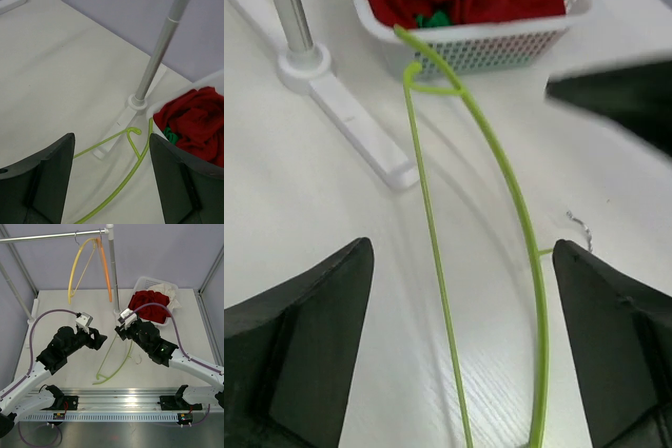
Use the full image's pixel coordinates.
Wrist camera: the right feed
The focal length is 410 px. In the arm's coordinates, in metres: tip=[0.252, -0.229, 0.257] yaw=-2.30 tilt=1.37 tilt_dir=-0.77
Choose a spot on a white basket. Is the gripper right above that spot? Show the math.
White basket: at (497, 45)
Where the gripper would land: (416, 350)
Offset right in the picture ≈ 0.059 m
Offset up in the picture ≈ 0.303 m
Picture right, in the arm's axes = (cos(yaw), sin(yaw)) = (cos(-2.30), sin(-2.30)) = (-0.666, -0.746)
Picture up, in the arm's axes = (-sin(yaw), cos(yaw)) = (0.746, -0.666)
Move = offset right × picture right + offset up × picture up = 0.059 × (-0.666, -0.746) + 0.303 × (0.746, -0.666) = (0.187, -0.246) m
Goal = tip + move = (0.252, -0.229) + (0.187, -0.246) = (0.439, -0.475) m
Length of the move = √(0.187² + (-0.246)²) = 0.309 m
Lined up (within 0.02 m)? 0.309 ≥ 0.02, so no
